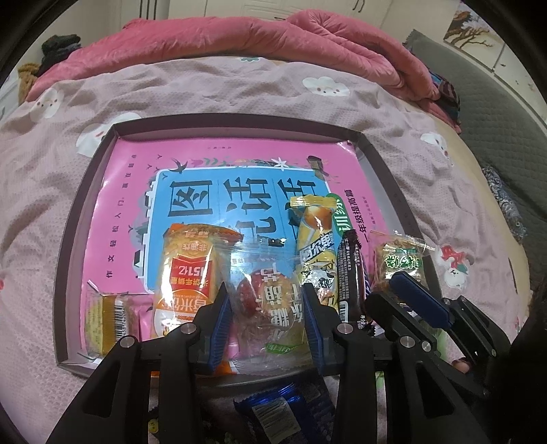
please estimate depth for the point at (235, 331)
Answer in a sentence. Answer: Judging by eye, the point at (235, 331) is 10.9 cm from the camera.
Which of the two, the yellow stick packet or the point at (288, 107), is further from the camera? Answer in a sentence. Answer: Of the yellow stick packet and the point at (288, 107), the one with the larger depth is the point at (288, 107).
